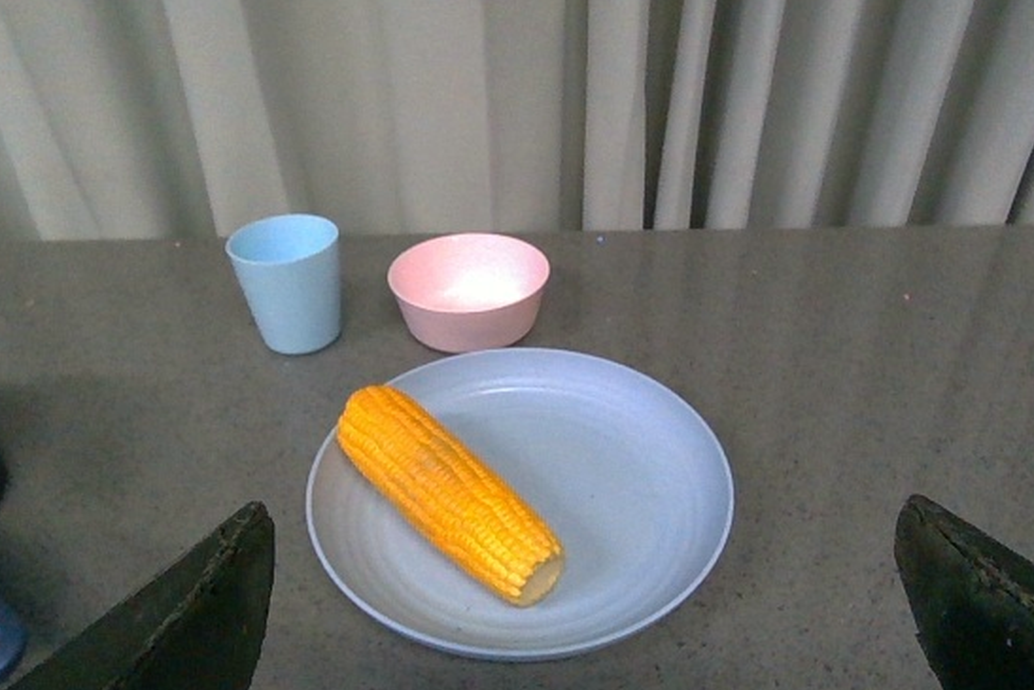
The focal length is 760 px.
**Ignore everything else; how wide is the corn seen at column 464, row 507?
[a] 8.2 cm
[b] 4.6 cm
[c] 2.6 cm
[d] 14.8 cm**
b

